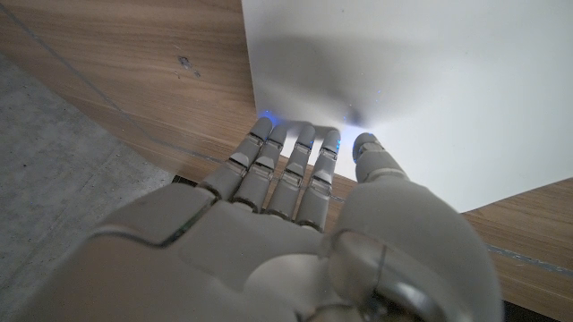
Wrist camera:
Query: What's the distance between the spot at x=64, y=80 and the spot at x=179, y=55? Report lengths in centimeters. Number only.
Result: 35.7
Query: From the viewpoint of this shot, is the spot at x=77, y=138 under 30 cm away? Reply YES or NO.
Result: NO.
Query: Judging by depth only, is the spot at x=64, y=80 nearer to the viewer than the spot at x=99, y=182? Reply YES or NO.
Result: YES.
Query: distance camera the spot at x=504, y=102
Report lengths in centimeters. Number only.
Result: 11.0
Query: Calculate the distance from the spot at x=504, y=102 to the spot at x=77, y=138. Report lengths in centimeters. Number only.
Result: 77.3
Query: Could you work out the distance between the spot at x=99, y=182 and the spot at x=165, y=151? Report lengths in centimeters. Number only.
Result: 28.0
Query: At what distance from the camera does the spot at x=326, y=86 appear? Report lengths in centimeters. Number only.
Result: 13.7
